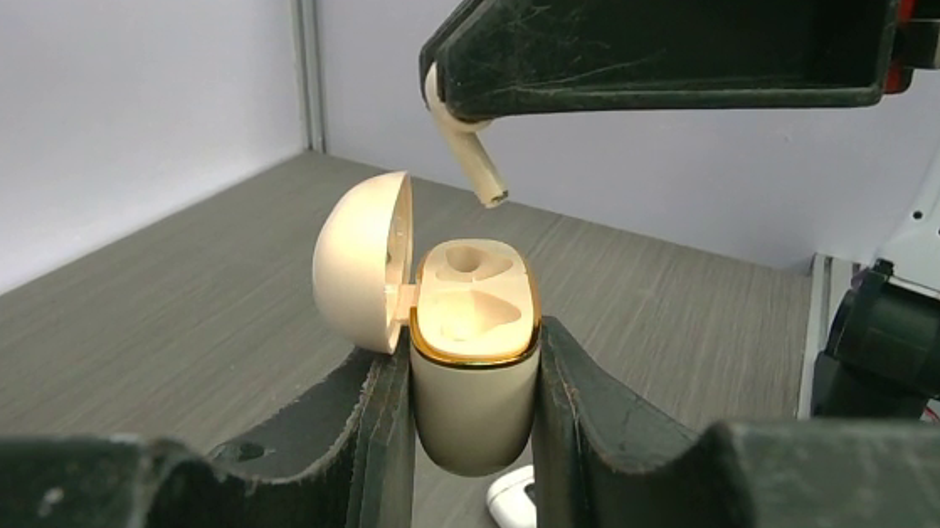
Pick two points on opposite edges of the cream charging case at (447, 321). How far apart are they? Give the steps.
Actual span ≈ 5.1 cm
Opposite edges: (350, 192), (530, 429)
Span in pixels = sqrt((530 - 350)^2 + (429 - 192)^2) = 298 px
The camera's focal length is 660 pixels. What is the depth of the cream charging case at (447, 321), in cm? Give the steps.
Distance from the camera = focal length * actual span / span in pixels = 660 * 5.1 / 298 = 11.3 cm
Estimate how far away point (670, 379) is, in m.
0.567
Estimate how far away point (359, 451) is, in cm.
7.9
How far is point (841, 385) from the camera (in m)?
0.484
